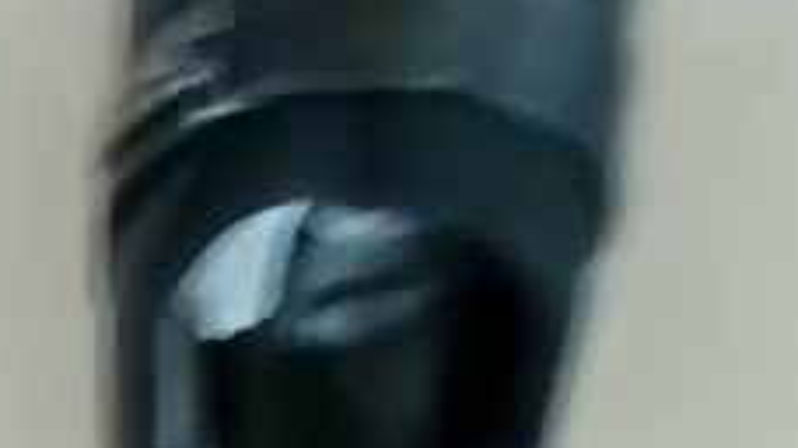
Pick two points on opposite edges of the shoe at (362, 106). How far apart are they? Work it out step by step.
Actual span ≈ 7.2 cm
Edge pixels: (124, 73), (613, 141)
Apparent span = sqrt((613 - 124)^2 + (141 - 73)^2) = 494 px
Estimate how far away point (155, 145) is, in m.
0.174
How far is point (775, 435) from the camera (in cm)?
30.2
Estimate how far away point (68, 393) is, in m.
0.265
